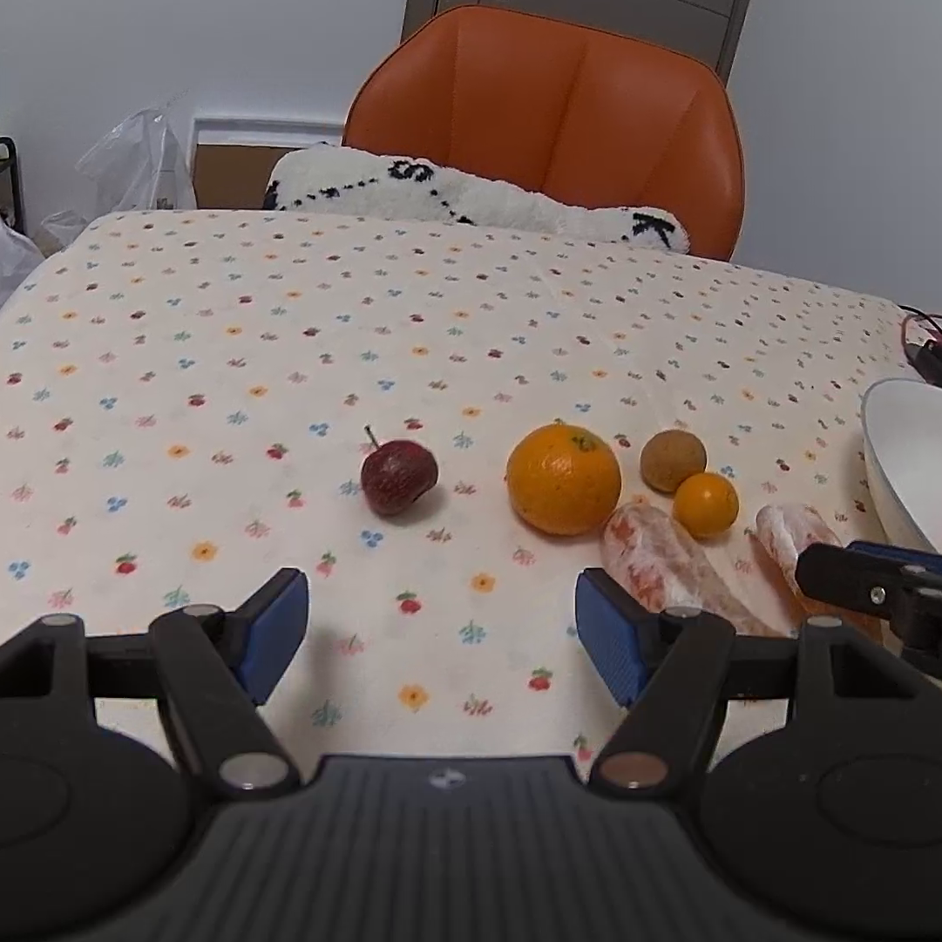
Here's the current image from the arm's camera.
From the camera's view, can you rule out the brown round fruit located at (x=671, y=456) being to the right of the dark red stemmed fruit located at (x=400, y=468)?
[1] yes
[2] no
2
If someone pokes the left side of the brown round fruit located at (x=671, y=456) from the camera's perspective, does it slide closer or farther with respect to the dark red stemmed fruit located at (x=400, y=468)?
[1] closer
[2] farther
2
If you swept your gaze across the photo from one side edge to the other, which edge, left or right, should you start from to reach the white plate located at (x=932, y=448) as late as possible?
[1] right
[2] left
2
